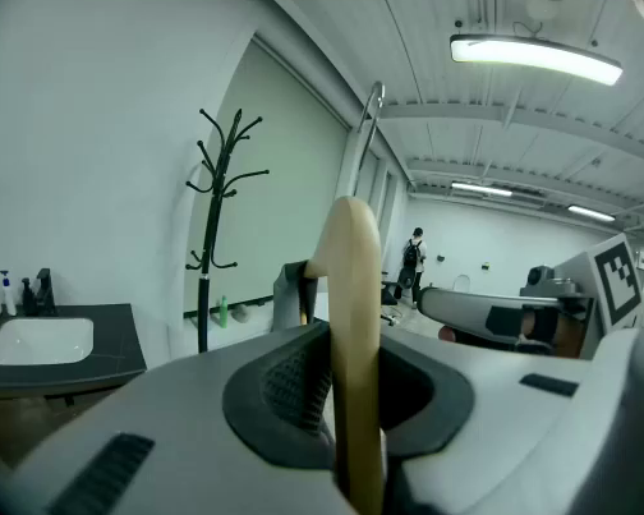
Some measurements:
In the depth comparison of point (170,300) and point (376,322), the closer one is point (376,322).
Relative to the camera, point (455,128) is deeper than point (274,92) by 0.66 m.
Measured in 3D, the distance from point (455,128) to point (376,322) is 3.00 m.
